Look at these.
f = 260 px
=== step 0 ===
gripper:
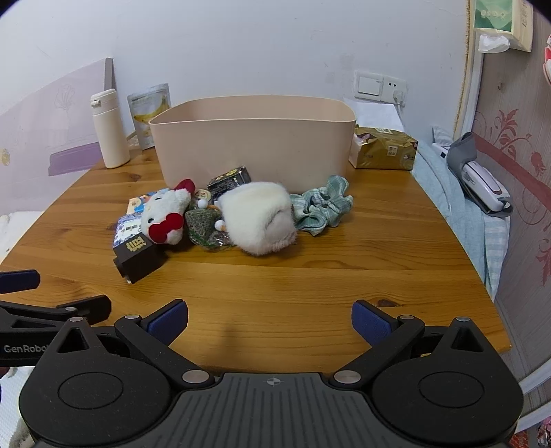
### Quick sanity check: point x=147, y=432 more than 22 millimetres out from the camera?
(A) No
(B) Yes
(B)

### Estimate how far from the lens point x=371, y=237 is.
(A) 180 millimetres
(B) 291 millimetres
(B)

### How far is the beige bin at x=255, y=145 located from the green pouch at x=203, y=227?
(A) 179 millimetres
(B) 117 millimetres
(B)

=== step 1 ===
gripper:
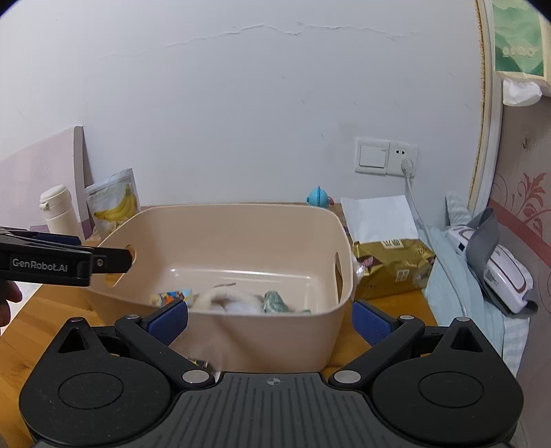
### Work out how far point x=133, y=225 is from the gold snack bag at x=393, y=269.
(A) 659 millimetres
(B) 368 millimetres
(B)

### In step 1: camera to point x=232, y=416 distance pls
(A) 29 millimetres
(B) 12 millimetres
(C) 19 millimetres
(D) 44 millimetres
(D)

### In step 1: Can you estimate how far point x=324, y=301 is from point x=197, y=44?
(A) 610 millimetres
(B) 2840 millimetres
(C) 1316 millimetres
(A)

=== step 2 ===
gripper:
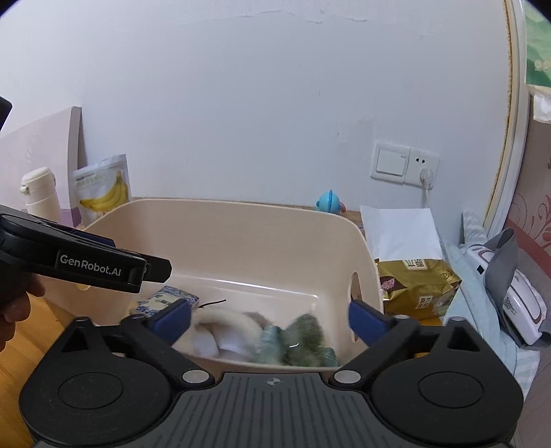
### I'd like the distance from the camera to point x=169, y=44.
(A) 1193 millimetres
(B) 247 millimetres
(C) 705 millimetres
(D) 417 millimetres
(D)

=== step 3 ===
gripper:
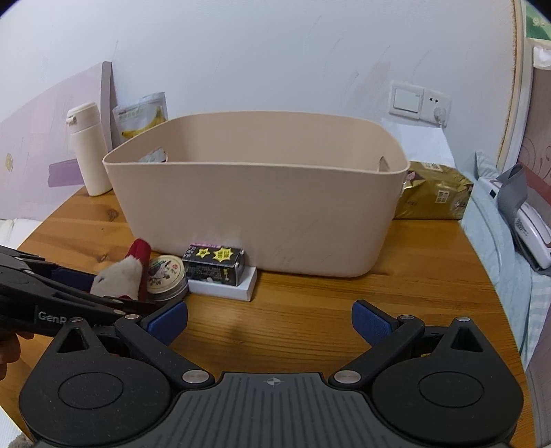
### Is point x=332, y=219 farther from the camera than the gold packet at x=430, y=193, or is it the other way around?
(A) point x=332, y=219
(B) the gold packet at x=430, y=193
(B)

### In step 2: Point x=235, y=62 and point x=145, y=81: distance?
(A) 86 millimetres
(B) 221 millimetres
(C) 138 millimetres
(B)

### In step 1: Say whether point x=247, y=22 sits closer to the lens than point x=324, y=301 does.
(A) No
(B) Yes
(A)

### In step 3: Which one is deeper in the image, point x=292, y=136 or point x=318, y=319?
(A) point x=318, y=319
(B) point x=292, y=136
(B)

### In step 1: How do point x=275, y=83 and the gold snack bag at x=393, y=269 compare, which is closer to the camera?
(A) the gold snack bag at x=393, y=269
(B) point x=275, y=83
(A)

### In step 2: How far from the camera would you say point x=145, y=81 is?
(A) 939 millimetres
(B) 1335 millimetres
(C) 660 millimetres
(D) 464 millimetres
(D)

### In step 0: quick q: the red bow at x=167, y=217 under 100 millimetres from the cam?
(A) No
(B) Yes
(A)

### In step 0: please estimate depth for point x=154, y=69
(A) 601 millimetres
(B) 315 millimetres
(A)

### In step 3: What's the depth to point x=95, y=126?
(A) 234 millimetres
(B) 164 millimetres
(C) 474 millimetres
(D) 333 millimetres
(D)

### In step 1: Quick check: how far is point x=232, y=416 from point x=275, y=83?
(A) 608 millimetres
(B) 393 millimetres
(A)

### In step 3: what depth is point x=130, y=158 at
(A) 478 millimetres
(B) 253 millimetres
(B)

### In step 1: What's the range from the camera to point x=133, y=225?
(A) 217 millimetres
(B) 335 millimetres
(B)

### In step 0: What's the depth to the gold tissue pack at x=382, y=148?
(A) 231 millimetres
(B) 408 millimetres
(B)

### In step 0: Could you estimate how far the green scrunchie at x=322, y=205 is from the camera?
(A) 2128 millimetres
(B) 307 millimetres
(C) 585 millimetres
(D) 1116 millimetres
(B)

